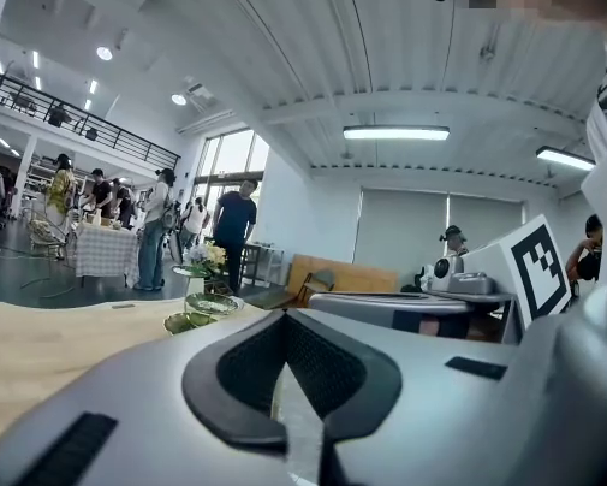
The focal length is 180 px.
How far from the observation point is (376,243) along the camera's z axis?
11.478 feet

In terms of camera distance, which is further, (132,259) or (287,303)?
(287,303)

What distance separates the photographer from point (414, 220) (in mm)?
3308

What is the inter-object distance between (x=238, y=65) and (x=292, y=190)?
9.070 feet

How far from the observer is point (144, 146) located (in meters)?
3.989

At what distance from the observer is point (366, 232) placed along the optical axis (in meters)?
3.566

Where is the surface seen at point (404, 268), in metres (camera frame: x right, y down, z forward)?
(1.927, 0.515, 3.319)

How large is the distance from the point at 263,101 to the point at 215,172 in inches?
151.32

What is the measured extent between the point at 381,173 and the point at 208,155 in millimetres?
5316

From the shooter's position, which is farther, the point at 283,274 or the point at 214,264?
the point at 283,274

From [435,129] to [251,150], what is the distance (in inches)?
172.72

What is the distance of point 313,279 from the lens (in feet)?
11.529

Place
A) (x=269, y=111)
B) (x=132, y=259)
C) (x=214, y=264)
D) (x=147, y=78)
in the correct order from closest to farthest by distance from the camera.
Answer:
1. (x=214, y=264)
2. (x=132, y=259)
3. (x=269, y=111)
4. (x=147, y=78)

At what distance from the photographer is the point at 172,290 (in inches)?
79.44

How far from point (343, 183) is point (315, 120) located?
5.430 ft

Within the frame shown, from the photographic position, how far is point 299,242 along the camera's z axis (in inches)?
150.58

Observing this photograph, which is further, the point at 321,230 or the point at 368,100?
the point at 321,230

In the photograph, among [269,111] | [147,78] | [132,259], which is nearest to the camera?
[132,259]

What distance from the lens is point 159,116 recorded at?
3.956 meters

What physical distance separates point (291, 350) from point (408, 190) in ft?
13.023

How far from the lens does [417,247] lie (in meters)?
3.269

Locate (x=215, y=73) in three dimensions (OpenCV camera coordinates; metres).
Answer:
(-0.825, -1.664, 1.214)

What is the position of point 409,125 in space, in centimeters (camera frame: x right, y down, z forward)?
(116.9, -121.0, 159.7)
